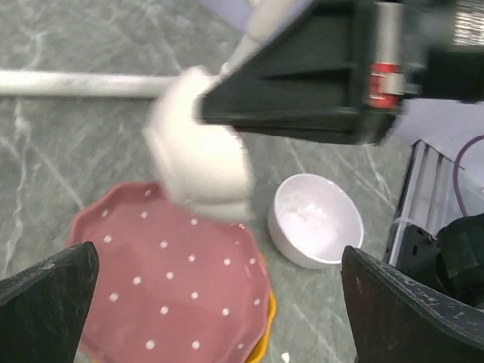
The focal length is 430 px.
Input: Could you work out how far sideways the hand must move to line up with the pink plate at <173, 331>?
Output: I'd say 4.8cm left.
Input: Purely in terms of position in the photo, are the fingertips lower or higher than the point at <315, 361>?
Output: The fingertips are higher in the photo.
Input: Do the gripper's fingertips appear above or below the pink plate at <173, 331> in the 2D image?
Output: In the 2D image, the gripper's fingertips are above the pink plate at <173, 331>.
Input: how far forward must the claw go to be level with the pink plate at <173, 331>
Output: About 6.7cm along the axis.
